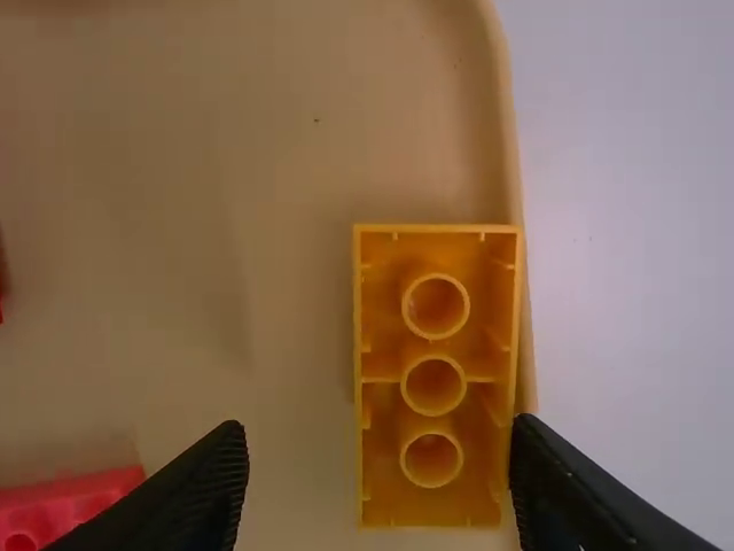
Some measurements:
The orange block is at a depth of 9.5 cm.
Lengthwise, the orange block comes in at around 6.3 cm.
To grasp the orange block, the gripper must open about 3.2 cm.
